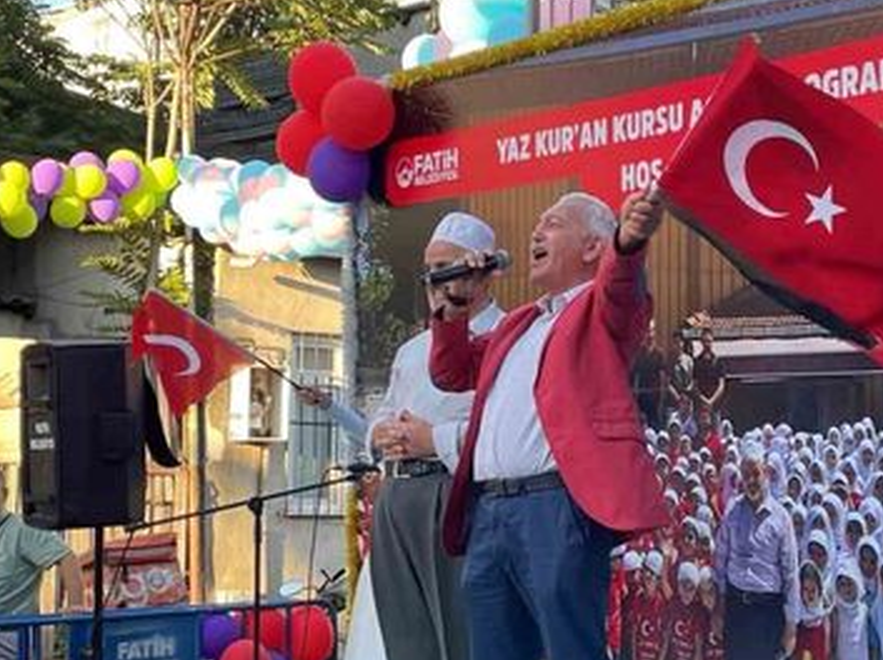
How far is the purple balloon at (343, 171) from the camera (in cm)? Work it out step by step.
Endpoints: (306, 171), (372, 171)
True span: about 27.9 cm
Span in pixels = 372 - 306 = 66 px
Focal length: about 1890 px
Depth = focal length * true span / span in pixels = 1890 * 27.9 / 66 = 799.0 cm
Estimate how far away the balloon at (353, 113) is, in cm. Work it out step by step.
Endpoints: (357, 74), (357, 151)
True span: about 31.6 cm
Span in pixels = 151 - 74 = 77 px
Depth = focal length * true span / span in pixels = 1890 * 31.6 / 77 = 775.6 cm
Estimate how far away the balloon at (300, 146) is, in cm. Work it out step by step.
Endpoints: (310, 112), (287, 168)
True span: about 25.8 cm
Span in pixels = sqrt((310 - 287)^2 + (168 - 112)^2) = 61 px
Depth = focal length * true span / span in pixels = 1890 * 25.8 / 61 = 799.4 cm
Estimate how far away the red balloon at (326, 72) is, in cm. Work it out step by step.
Endpoints: (292, 99), (345, 48)
True span: about 30.8 cm
Span in pixels = sqrt((345 - 292)^2 + (99 - 48)^2) = 74 px
Depth = focal length * true span / span in pixels = 1890 * 30.8 / 74 = 786.6 cm
